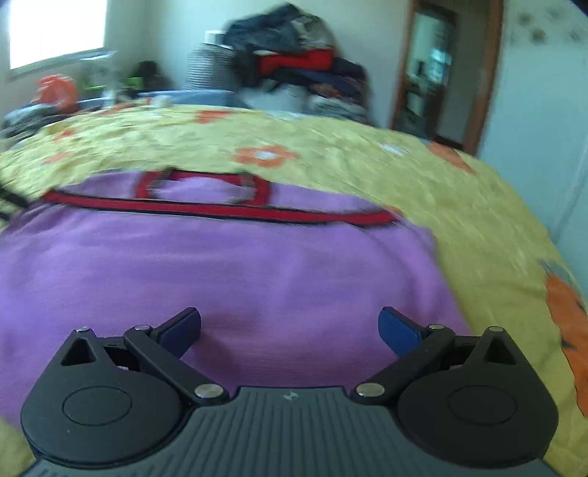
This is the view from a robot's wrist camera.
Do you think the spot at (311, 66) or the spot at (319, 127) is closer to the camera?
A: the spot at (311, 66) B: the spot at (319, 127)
B
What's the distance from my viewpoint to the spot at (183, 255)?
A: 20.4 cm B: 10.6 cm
A
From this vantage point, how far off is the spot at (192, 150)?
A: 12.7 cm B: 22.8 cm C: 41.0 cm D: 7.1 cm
C
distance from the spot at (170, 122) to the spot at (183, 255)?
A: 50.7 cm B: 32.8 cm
A
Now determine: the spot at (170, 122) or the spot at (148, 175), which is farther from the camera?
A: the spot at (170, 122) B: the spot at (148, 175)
A
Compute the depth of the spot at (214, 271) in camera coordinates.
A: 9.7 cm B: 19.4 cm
B
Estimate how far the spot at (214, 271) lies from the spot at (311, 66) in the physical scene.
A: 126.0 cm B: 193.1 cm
B
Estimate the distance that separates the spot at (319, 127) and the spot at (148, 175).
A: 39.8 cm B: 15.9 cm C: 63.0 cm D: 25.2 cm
A
